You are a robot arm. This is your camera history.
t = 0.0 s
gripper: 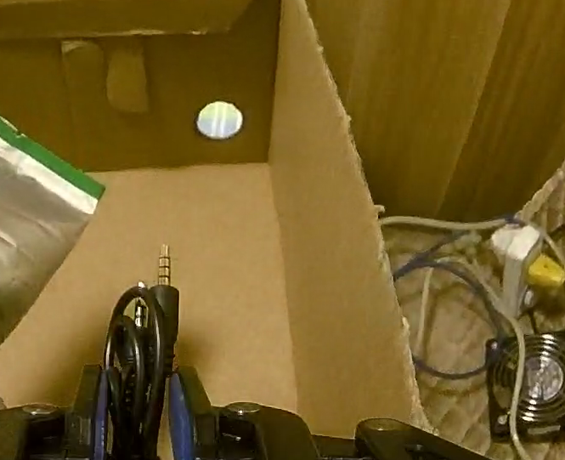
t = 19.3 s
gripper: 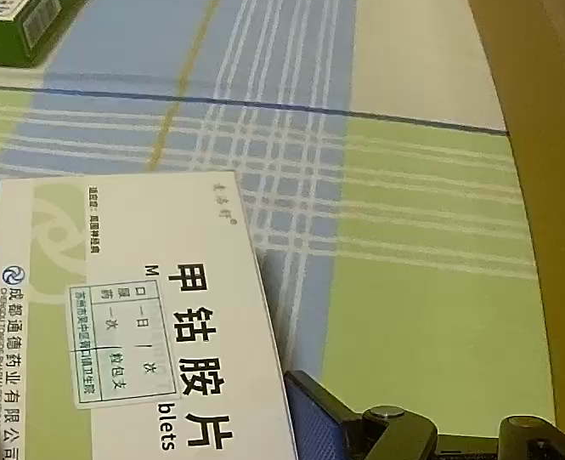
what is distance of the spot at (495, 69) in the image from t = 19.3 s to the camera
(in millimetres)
282 mm
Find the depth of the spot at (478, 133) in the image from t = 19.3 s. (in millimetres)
265 mm
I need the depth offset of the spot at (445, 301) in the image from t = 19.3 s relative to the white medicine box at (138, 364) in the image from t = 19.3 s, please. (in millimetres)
82 mm
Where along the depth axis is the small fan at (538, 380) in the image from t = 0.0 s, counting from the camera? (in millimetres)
625 mm
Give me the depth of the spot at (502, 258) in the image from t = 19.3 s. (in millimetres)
225 mm
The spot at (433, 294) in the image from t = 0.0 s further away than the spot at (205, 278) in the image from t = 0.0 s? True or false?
True
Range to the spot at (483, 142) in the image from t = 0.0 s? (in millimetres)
816 mm
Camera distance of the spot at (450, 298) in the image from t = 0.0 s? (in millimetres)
721 mm
